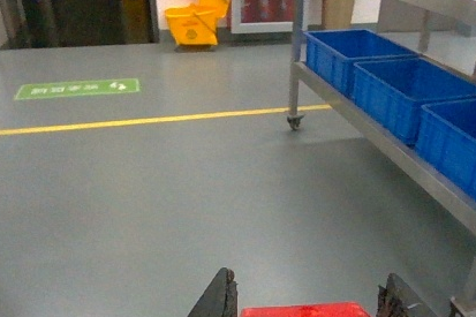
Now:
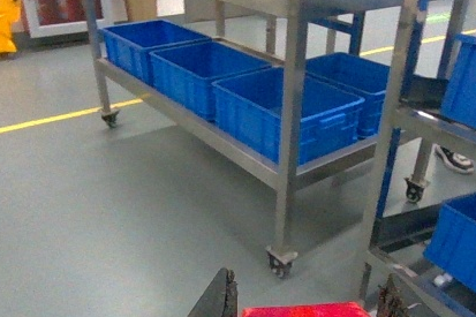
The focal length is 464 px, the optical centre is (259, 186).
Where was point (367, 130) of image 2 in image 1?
out of view
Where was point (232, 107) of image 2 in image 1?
[440, 136]
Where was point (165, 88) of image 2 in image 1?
[363, 102]
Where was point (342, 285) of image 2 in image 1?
out of view
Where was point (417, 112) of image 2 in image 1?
out of view
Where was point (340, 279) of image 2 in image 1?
out of view
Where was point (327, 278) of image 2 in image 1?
out of view
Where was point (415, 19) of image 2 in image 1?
out of view
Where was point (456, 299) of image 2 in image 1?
out of view
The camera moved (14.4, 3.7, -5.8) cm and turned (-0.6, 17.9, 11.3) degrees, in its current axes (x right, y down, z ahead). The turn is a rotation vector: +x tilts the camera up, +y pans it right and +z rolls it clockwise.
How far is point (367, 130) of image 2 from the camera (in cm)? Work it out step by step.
Match in image 1: out of view, so can't triangulate
Depth ≈ 160.2 cm
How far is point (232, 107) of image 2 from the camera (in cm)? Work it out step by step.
Match in image 1: (440, 136)
Lens distortion: small
Corrected for the turn = (440, 136) rotated by (0.6, -17.9, -11.3) degrees = (275, 116)
Parallax in x = 275 - 232 = 43 px
Pixels from centre = 275 - 259 = 16 px
Depth = (focal length * move right - pixels from centre * move ahead) / parallax = (464 * 14.4 - 16 * (-5.8)) / 43 = (6681.6 - (-92.8)) / 43 = 6774.4 / 43 = 157.5 cm
